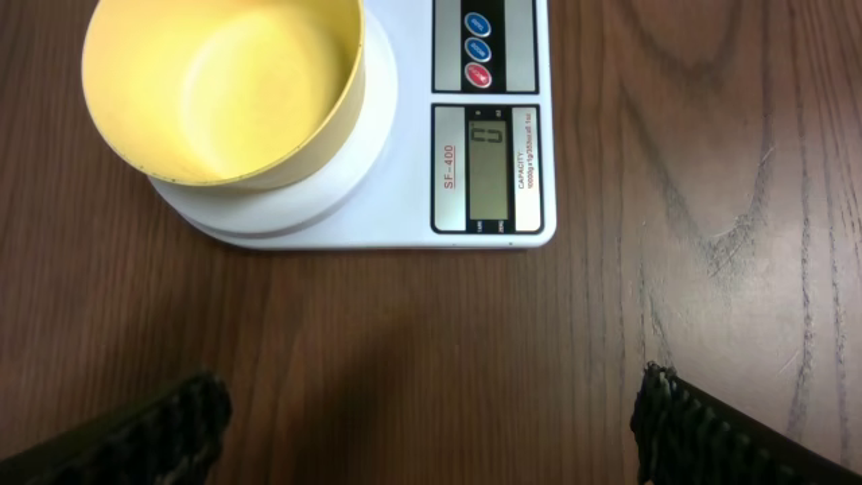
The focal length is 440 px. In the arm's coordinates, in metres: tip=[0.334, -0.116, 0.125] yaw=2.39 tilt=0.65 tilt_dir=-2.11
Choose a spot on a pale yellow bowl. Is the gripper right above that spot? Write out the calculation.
Pale yellow bowl: pixel (225, 78)
Where the gripper would land: (470, 354)
Error right in the picture ≈ -0.120 m
Error up in the picture ≈ 0.134 m
Picture right, in the arm's axes = (cos(yaw), sin(yaw)) = (cos(2.39), sin(2.39)) = (-0.731, 0.683)
Picture up, in the arm's axes = (-sin(yaw), cos(yaw)) = (-0.683, -0.731)
Move = error right · picture right + error up · picture up = -0.120 · (-0.731, 0.683) + 0.134 · (-0.683, -0.731) = (-0.004, -0.180) m
Target = tip + move = (0.334, -0.116) + (-0.004, -0.180) = (0.330, -0.296) m
Length of the move = √((-0.004)² + (-0.180)²) = 0.180 m
Lined up (within 0.02 m)? 0.180 ≥ 0.02, so no
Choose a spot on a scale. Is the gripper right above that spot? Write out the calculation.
Scale: pixel (435, 181)
Where the gripper would land: (470, 354)
Error right in the picture ≈ -0.016 m
Error up in the picture ≈ 0.085 m
Picture right, in the arm's axes = (cos(yaw), sin(yaw)) = (cos(2.39), sin(2.39)) = (-0.731, 0.683)
Picture up, in the arm's axes = (-sin(yaw), cos(yaw)) = (-0.683, -0.731)
Move = error right · picture right + error up · picture up = -0.016 · (-0.731, 0.683) + 0.085 · (-0.683, -0.731) = (-0.046, -0.073) m
Target = tip + move = (0.334, -0.116) + (-0.046, -0.073) = (0.288, -0.189) m
Length of the move = √((-0.046)² + (-0.073)²) = 0.086 m
Lined up (within 0.02 m)? 0.086 ≥ 0.02, so no
